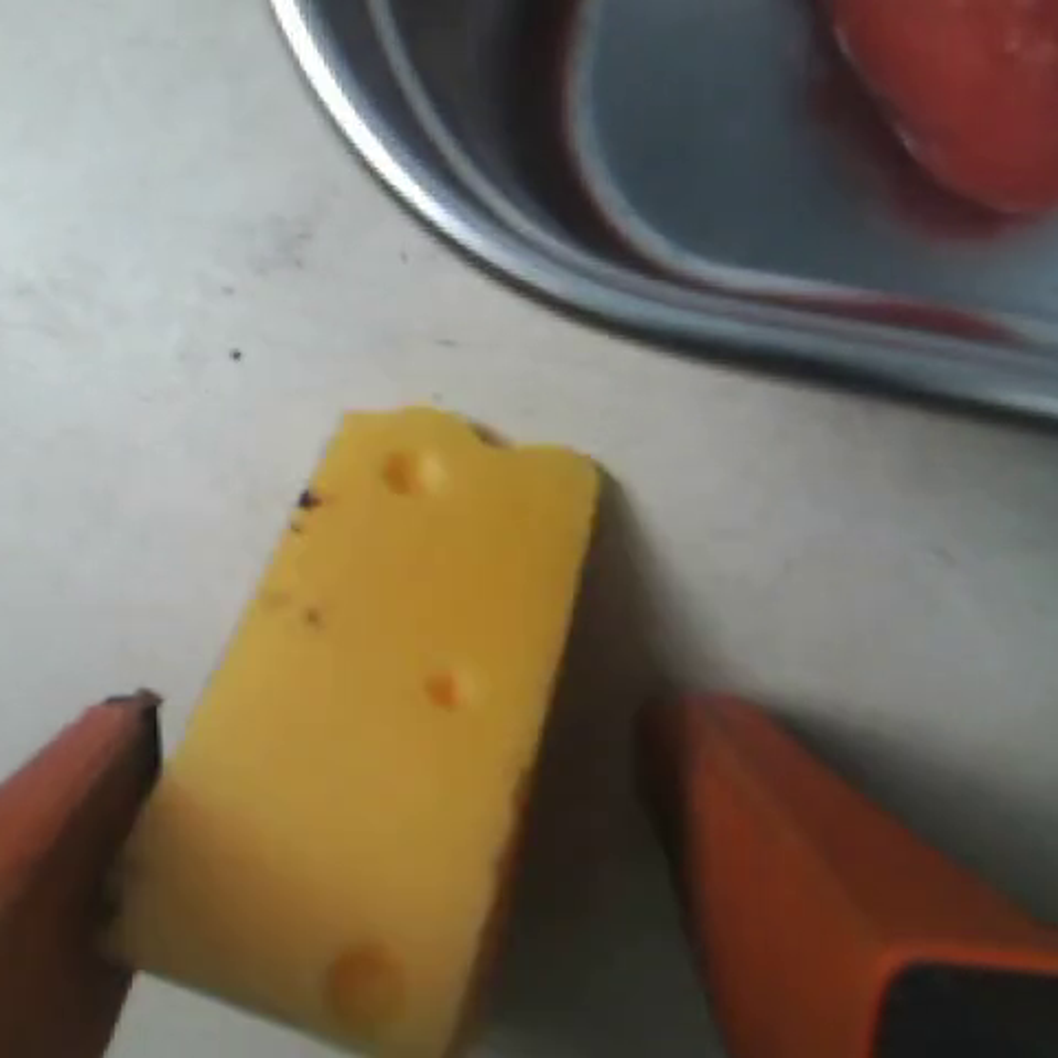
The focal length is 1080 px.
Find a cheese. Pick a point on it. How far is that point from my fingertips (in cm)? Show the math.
Where the fingertips would meet: pixel (424, 769), depth ≈ 12.0 cm
Cheese: pixel (311, 871), depth ≈ 9.4 cm
Ahead = object depth - fingertip depth = 9.4 - 12.0 = -2.6 cm
Right of the fingertips ≈ -1.0 cm
Down from the fingertips ≈ 0.2 cm
Total distance = sqrt(ahead^2 + right^2 + down^2) = sqrt((-2.6)^2 + (-1.0)^2 + 0.2^2) = 2.8 cm
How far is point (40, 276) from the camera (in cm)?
14.8
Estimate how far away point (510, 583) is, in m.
0.113
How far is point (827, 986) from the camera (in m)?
0.082
